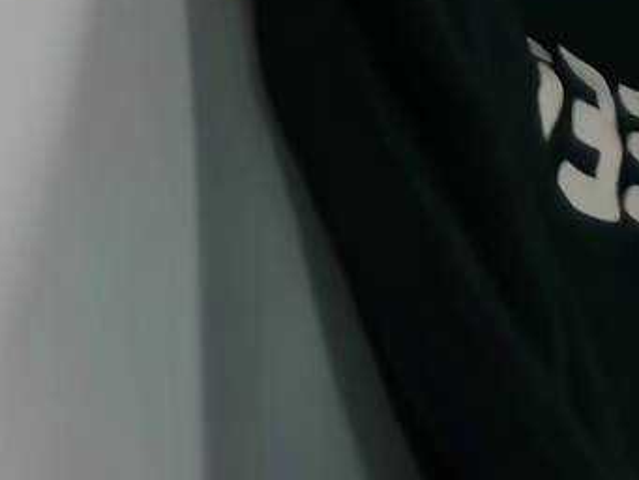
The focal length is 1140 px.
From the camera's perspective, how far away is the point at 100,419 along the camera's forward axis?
0.670ft

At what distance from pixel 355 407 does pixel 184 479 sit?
0.164ft

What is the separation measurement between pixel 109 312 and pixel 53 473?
3.2 centimetres

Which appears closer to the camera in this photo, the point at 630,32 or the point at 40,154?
the point at 40,154

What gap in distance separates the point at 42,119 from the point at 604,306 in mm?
180

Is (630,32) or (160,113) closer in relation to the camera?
(160,113)

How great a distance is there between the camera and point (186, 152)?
238 millimetres

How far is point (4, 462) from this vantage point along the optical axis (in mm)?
190

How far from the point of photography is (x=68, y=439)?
199 millimetres

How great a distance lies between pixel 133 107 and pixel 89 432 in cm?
6.7

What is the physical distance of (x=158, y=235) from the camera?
22.6 cm

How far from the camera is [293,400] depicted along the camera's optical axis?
0.237m

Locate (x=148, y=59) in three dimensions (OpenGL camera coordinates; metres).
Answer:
(-0.035, 0.037, -0.239)

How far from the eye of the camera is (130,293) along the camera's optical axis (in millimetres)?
217

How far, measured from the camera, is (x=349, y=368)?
0.252m

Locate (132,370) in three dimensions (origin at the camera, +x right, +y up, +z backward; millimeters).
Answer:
(-34, -24, -212)

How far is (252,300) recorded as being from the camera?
238mm

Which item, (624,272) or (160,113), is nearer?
(160,113)

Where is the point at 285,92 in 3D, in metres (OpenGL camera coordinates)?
(-0.007, 0.033, -0.256)

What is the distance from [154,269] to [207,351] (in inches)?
0.75
